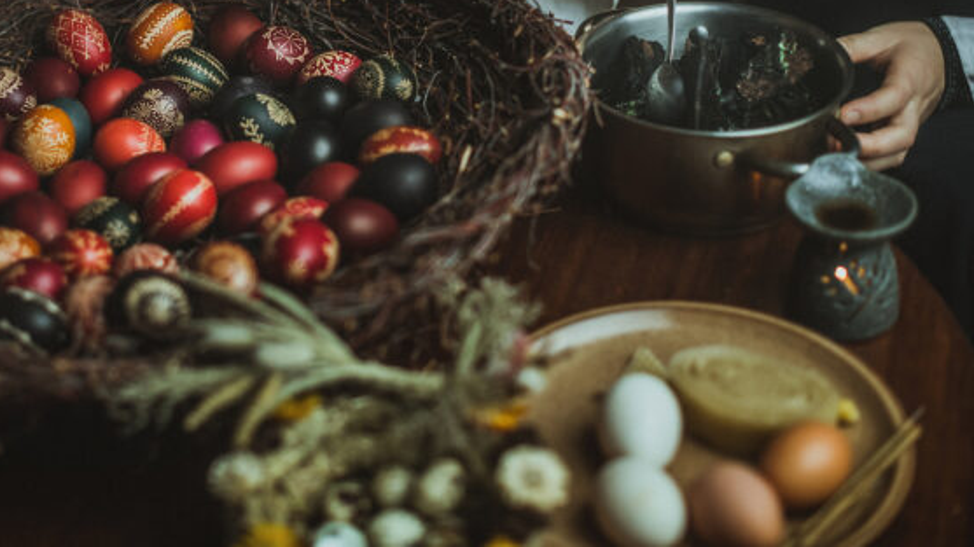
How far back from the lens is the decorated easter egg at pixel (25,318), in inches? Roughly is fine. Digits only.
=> 29
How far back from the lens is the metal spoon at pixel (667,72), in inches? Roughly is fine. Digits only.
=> 36
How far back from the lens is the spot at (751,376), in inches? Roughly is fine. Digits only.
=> 29
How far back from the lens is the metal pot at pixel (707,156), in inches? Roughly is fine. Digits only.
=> 32
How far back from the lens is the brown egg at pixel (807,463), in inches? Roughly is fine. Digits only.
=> 27
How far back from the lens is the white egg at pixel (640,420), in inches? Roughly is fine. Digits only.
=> 28
